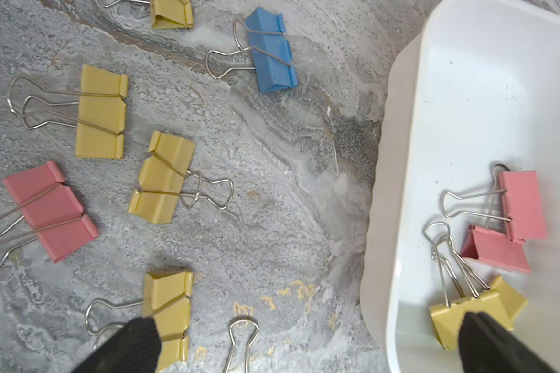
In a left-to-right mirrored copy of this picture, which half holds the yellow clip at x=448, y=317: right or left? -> left
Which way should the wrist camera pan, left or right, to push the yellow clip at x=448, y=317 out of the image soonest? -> left
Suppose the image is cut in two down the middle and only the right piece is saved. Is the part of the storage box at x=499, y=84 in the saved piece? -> yes
